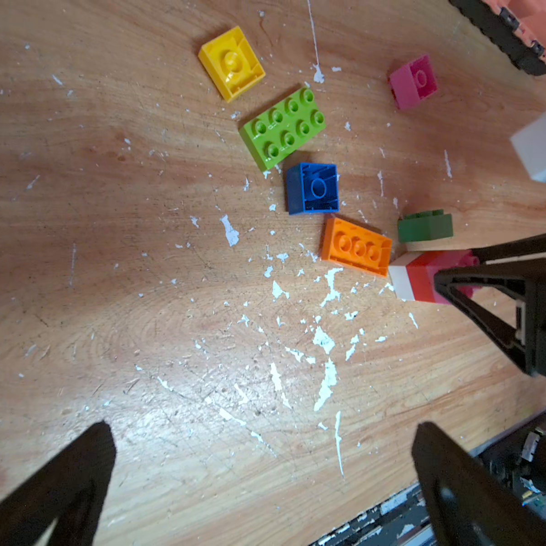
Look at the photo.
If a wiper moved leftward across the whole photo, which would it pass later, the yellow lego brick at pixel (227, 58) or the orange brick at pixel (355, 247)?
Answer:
the yellow lego brick
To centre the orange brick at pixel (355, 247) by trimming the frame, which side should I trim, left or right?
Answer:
left
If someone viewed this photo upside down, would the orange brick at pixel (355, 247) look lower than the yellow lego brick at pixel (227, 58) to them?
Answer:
no
